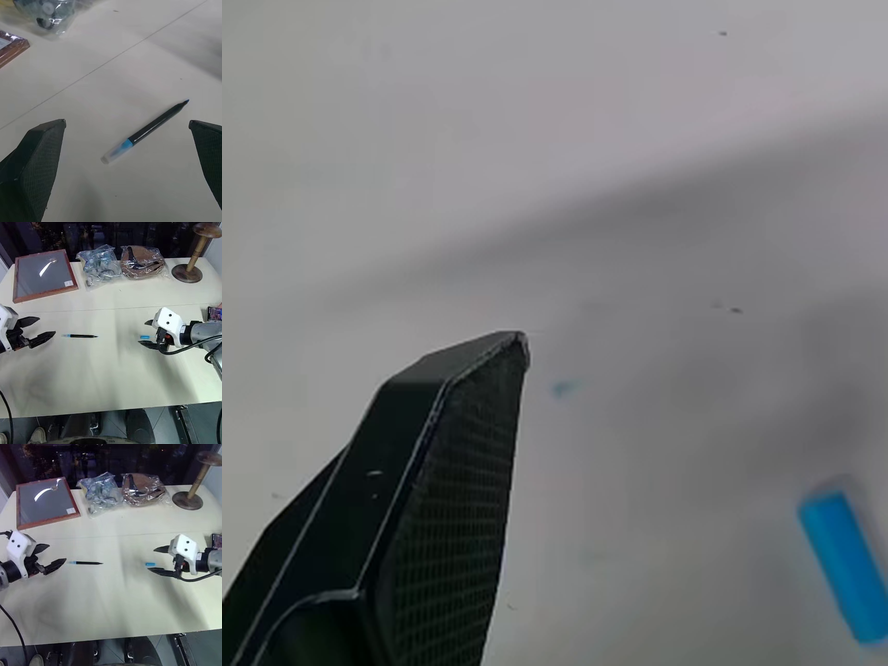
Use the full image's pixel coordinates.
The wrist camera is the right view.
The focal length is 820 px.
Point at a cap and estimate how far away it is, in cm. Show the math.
Pixel: (848, 567)
Edge pixels: (818, 497), (882, 639)
Size in the image = √((882 - 818)² + (639 - 497)²) = 156 px
Physical size ≈ 3.0 cm
Distance = focal length × physical size / size in the image = 820 × 3.0 / 156 = 15.8 cm
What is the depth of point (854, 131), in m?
0.24
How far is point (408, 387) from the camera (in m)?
0.07
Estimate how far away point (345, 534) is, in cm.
6.1
